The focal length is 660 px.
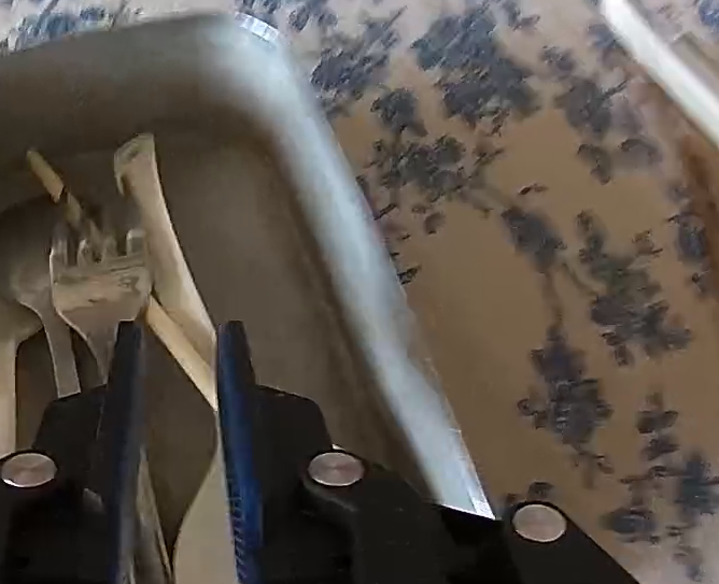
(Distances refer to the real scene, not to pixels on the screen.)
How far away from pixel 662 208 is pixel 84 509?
0.235 metres

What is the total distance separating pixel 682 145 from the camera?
0.262 m

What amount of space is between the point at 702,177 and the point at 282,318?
18.9 centimetres

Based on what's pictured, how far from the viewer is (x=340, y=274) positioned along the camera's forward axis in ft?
0.647

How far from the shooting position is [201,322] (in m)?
0.167

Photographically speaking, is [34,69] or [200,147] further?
[200,147]

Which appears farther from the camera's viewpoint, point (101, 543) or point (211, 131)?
point (211, 131)

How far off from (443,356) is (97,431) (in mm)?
128

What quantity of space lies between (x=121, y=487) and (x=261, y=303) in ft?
0.392

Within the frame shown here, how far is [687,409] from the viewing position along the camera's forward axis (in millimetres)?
206

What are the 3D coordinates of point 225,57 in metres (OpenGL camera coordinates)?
(-0.039, 0.071, -0.189)

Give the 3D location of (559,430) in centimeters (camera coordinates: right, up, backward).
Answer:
(6.3, -4.4, -19.7)

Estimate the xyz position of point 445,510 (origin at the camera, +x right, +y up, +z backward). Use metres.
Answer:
(0.012, -0.029, -0.084)

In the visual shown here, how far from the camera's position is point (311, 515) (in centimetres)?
8.2

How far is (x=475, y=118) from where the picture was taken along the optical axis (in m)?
0.249

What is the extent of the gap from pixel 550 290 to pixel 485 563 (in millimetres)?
151

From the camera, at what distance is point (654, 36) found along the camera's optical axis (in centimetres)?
14.0

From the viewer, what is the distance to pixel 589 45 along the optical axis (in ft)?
0.928

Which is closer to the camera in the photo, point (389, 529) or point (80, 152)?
point (389, 529)

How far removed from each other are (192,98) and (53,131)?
47 mm

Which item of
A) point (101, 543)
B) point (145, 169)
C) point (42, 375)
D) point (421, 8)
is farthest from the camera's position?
point (421, 8)

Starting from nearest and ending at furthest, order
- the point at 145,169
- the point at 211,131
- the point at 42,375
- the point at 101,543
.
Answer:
the point at 101,543
the point at 42,375
the point at 145,169
the point at 211,131

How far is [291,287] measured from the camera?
0.203 metres
